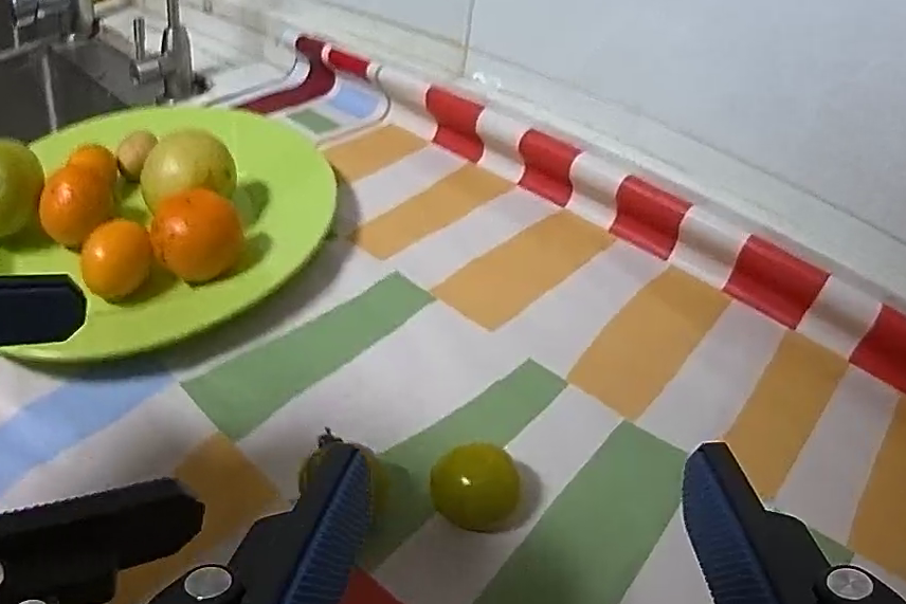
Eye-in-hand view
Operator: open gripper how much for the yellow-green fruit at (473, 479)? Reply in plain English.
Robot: About 3 centimetres.
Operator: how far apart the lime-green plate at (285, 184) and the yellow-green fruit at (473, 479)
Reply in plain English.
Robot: I get 20 centimetres.
